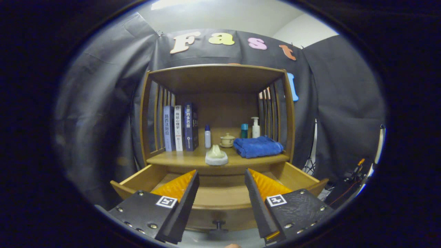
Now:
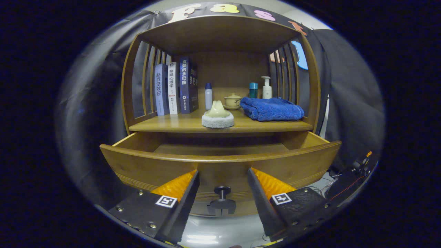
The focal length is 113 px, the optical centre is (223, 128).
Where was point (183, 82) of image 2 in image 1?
[187, 125]
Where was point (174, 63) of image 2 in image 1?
[179, 106]
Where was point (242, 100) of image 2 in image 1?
[235, 140]
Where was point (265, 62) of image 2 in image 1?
[255, 100]
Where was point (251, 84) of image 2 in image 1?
[242, 125]
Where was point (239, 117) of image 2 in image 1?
[232, 155]
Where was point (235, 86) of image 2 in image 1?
[229, 127]
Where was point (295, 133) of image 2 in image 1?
[275, 164]
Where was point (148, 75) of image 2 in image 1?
[158, 114]
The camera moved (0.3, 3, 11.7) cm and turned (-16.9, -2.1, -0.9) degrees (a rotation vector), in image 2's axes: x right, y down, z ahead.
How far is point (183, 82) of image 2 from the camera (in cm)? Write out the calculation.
Match in image 1: (187, 125)
Lens distortion: too large to triangulate
Depth by eye ≈ 38.1 cm
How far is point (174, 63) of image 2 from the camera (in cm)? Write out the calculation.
Match in image 1: (179, 106)
Lens distortion: too large to triangulate
Depth by eye ≈ 35.2 cm
